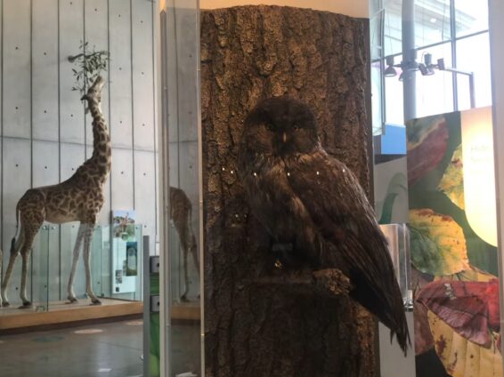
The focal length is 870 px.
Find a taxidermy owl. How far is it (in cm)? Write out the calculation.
Pixel: (317, 206)
Opposite edges: (251, 110), (408, 340)
Size in pixels = √((408 − 251)² + (340 − 110)²) = 278 px
True size ≈ 46.0 cm
Depth = focal length × true size / size in pixels = 870 × 46.0 / 278 = 144.0 cm
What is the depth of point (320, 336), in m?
1.464
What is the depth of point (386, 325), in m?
1.453
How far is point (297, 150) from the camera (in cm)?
144.0
